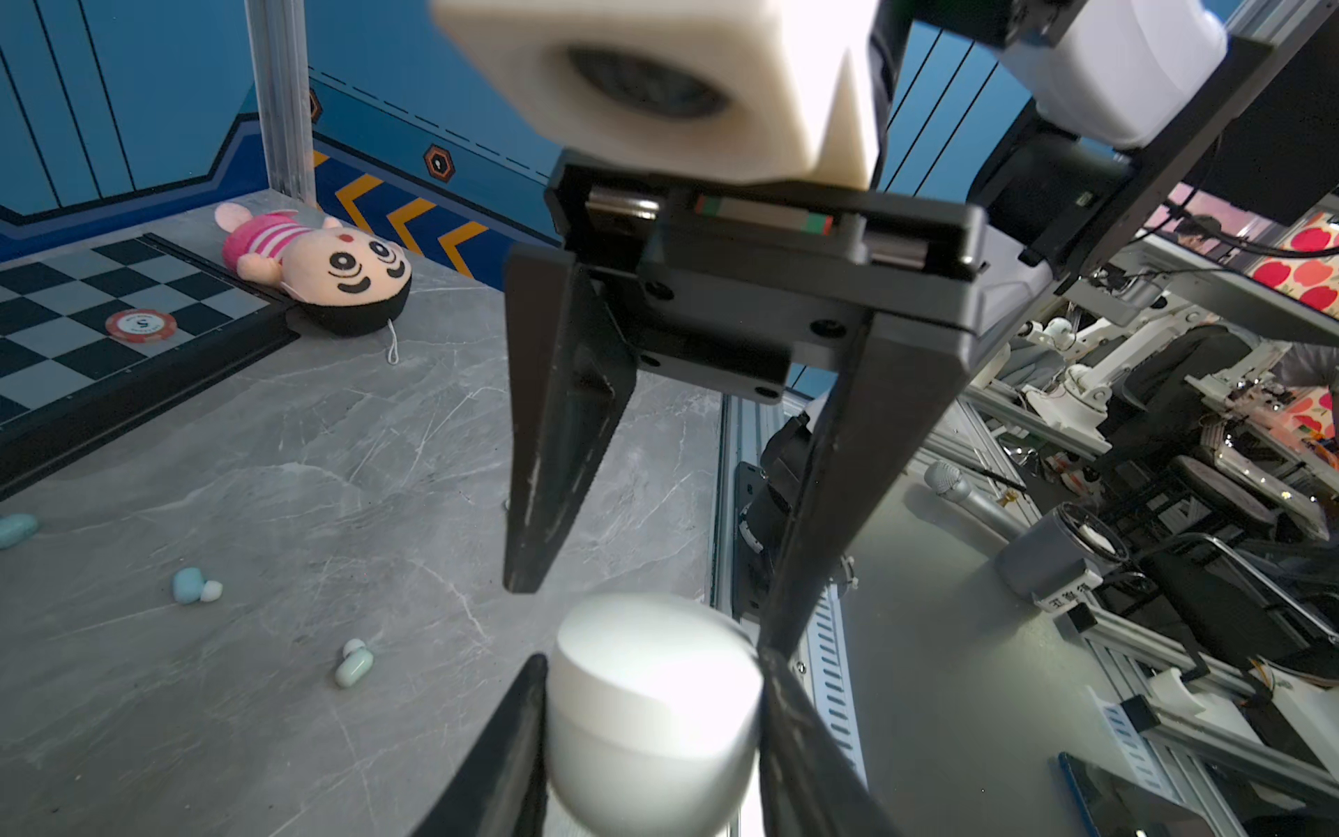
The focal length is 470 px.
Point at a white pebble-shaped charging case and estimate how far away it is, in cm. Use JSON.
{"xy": [653, 710], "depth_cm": 7.2}
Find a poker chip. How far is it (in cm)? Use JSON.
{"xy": [141, 323], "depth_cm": 38.3}
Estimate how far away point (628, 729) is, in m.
0.071
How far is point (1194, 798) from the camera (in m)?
0.489
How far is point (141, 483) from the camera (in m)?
0.337
